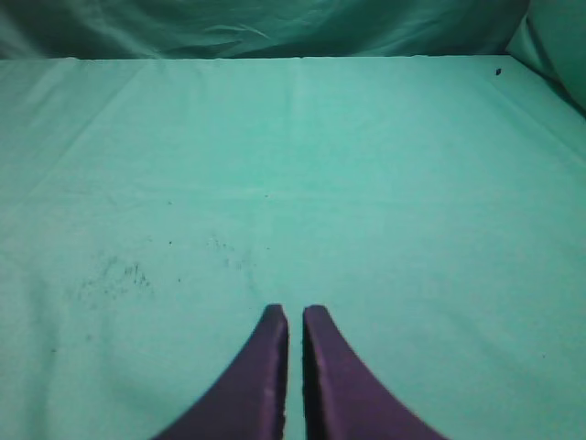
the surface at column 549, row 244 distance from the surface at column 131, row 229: 32.7 cm.
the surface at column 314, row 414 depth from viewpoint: 8.8 cm.
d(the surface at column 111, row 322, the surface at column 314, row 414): 24.7 cm.
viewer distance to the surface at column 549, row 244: 33.9 cm.
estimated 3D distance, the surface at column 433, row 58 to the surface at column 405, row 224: 37.6 cm.
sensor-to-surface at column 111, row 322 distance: 29.8 cm.
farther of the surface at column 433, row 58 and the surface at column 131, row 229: The surface at column 433, row 58.
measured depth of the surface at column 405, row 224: 36.4 cm.
